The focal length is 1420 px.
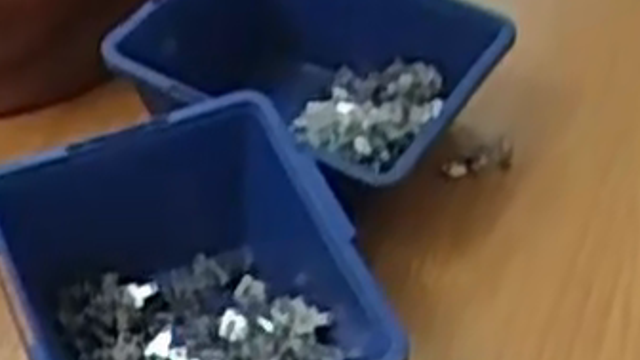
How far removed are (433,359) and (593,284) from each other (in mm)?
72

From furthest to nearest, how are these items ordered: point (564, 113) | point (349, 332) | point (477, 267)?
point (564, 113), point (477, 267), point (349, 332)

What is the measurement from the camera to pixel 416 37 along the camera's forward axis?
61.9 centimetres

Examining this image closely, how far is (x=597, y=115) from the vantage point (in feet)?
2.06

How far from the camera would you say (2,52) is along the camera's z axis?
629 mm

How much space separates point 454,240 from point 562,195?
0.05 m

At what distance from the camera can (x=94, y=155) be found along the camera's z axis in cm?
53.5

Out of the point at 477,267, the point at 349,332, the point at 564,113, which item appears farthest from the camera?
the point at 564,113

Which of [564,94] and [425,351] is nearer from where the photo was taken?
[425,351]

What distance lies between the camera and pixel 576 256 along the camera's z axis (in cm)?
56.7

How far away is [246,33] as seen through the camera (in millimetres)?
615

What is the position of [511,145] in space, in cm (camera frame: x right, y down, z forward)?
(8.1, -1.4, 61.2)

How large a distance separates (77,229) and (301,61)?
141mm

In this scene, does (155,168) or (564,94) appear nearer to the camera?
(155,168)

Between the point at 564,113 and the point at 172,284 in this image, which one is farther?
the point at 564,113

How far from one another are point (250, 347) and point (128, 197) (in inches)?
3.08

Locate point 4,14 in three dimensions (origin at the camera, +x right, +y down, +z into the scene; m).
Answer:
(-0.138, -0.073, 0.616)

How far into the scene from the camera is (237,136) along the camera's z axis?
1.799ft

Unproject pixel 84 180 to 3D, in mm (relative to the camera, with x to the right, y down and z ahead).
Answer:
(-90, 0, 537)

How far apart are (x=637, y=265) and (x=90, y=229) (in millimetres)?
213

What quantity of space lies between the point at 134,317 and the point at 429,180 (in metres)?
0.14

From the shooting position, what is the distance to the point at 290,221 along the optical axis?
0.54 meters

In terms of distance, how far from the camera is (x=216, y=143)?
1.799 feet
